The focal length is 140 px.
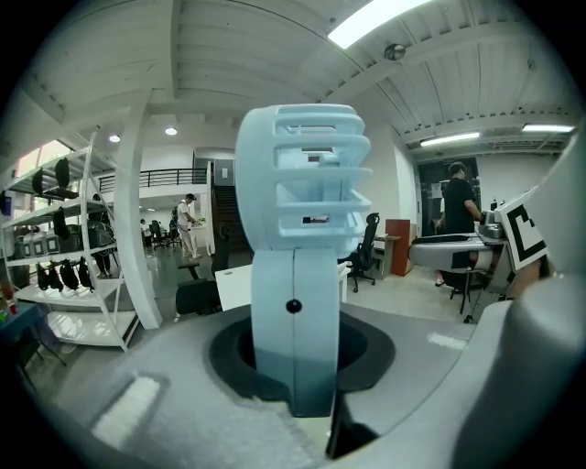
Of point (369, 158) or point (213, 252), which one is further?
point (213, 252)

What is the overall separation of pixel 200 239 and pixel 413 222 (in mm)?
5641

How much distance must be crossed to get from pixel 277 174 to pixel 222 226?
1327mm

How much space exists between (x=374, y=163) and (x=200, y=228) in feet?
14.47

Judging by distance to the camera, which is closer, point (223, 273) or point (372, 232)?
point (223, 273)

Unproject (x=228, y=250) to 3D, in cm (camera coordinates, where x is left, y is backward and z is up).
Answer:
(64.7, -125.0, -20.0)

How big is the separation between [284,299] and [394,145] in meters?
3.11

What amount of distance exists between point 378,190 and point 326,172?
9.386 ft

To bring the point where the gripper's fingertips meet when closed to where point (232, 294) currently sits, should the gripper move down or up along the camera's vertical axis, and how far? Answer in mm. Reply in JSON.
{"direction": "down", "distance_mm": 281}

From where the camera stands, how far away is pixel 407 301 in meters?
1.42

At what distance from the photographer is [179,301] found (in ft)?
3.29

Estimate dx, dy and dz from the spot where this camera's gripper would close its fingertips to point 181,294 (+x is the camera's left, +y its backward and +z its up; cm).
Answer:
(109.2, -91.4, -56.6)

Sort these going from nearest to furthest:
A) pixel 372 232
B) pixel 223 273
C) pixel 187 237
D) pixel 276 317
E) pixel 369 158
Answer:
1. pixel 276 317
2. pixel 223 273
3. pixel 372 232
4. pixel 369 158
5. pixel 187 237

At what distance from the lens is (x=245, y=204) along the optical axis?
6.8cm

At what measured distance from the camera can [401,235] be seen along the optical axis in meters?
2.05

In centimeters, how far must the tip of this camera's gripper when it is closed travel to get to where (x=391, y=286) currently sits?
249.6

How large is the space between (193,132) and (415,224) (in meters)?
8.20

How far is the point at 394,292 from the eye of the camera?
66.53 inches

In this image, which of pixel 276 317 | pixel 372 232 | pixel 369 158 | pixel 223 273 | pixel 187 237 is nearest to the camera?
pixel 276 317

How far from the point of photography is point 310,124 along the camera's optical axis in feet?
0.20

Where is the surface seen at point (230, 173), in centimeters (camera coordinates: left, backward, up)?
(325.3, -624.8, 283.0)

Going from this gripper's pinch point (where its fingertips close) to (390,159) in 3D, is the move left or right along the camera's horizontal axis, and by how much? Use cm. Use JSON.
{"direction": "right", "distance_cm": 172.2}

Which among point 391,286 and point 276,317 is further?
point 391,286

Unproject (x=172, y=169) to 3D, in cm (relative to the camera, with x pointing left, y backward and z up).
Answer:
(551.4, -467.6, 270.5)

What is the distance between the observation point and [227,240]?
1.23 m

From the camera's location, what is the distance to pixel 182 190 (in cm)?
507.7

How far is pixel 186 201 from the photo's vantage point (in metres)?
2.81
